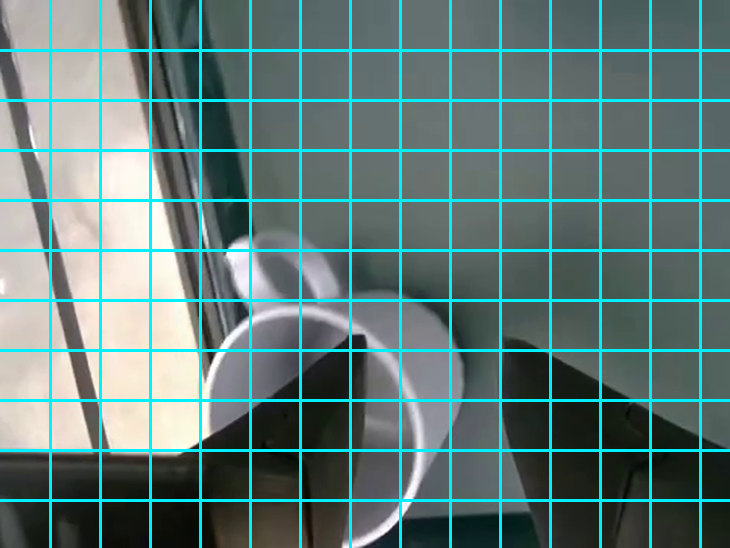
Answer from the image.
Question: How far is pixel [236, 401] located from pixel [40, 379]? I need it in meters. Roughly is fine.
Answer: Approximately 1.72 m.

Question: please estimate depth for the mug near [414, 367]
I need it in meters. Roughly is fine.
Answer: It's 0.18 m away.

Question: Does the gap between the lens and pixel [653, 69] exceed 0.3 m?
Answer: No.

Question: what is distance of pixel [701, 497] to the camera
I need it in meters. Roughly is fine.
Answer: It's roughly 0.05 m from the lens.

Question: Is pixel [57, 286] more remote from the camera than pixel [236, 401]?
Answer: Yes.

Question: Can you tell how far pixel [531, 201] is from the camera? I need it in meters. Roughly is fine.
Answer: I'd say 0.23 m.

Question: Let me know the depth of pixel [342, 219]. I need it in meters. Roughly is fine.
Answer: Roughly 0.26 m from the viewpoint.

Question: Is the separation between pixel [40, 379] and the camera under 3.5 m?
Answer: Yes.

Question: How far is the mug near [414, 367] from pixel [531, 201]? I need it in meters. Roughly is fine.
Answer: Best guess: 0.10 m.

